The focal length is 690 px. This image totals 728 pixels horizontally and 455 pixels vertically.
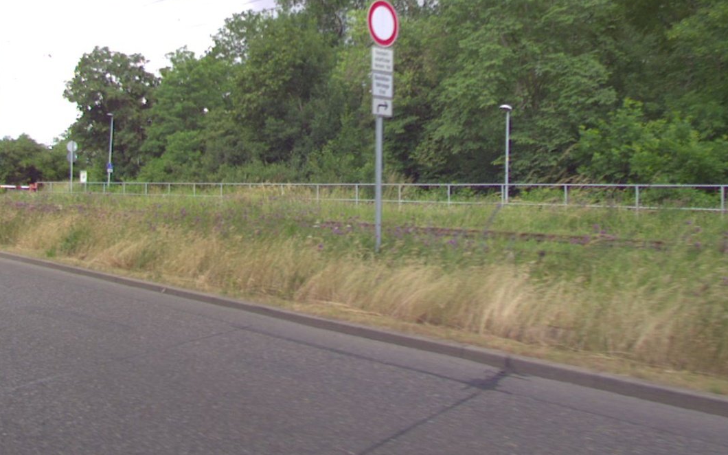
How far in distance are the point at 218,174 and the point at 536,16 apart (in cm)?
2163

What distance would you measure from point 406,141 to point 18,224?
21933 mm

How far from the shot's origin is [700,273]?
6819 mm

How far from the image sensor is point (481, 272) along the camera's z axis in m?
7.49

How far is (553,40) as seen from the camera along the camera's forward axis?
1034 inches

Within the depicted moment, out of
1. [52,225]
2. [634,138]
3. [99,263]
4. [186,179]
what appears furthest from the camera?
[186,179]

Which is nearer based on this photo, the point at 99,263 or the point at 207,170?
the point at 99,263

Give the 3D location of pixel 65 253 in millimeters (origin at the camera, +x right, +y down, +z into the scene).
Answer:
(-4996, 448, 11081)

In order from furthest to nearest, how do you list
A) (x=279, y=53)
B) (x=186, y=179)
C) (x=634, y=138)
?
(x=186, y=179) > (x=279, y=53) > (x=634, y=138)

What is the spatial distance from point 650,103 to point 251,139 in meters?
21.8

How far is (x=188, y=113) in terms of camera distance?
4660 cm

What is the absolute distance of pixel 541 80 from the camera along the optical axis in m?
28.8

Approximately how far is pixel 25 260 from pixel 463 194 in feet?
70.0

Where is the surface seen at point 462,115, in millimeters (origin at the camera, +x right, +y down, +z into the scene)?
(3962, -4420, 28271)

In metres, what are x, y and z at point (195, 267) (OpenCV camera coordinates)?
(-2.21, 0.51, 8.88)

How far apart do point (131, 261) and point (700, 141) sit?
19190 mm

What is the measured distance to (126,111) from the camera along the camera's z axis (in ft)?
152

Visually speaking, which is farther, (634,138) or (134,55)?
(134,55)

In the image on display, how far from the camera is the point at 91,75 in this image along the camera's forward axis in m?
46.1

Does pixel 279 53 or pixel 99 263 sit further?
pixel 279 53

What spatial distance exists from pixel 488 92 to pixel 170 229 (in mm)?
17645

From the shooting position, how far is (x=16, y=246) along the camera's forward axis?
12313mm

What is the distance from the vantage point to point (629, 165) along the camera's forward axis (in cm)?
2403
